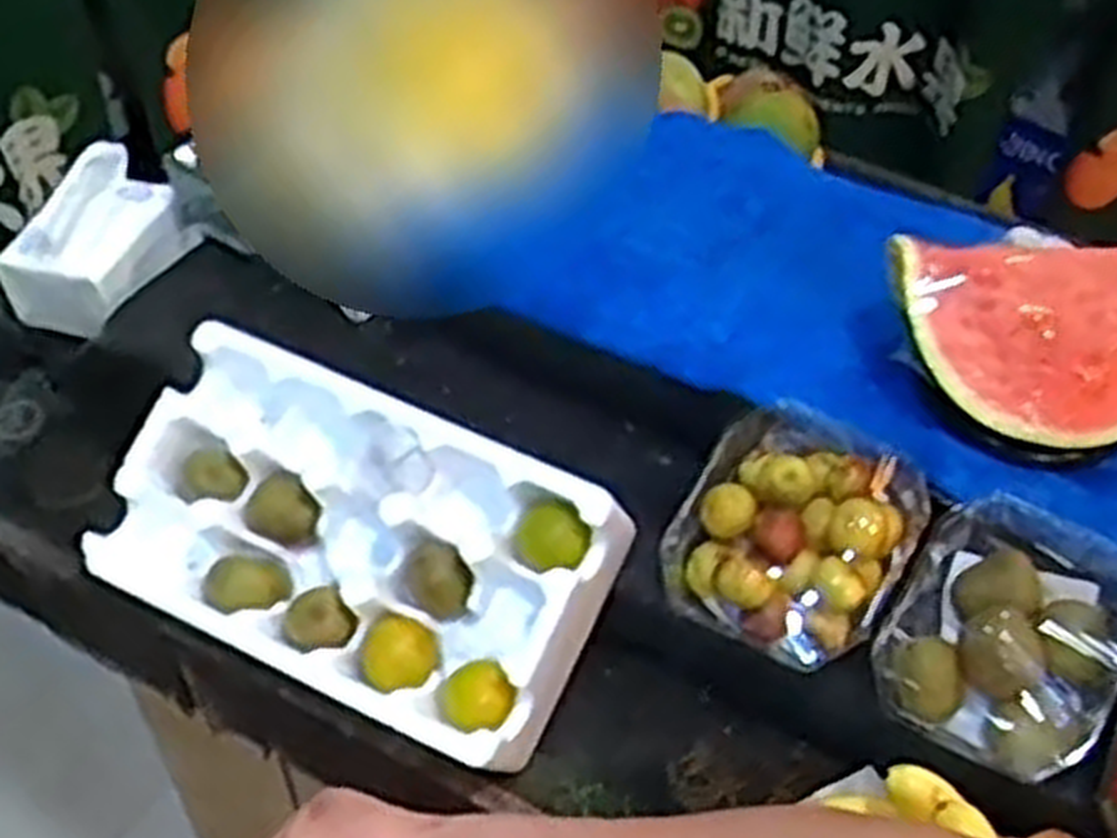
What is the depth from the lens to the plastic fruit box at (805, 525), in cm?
85.3
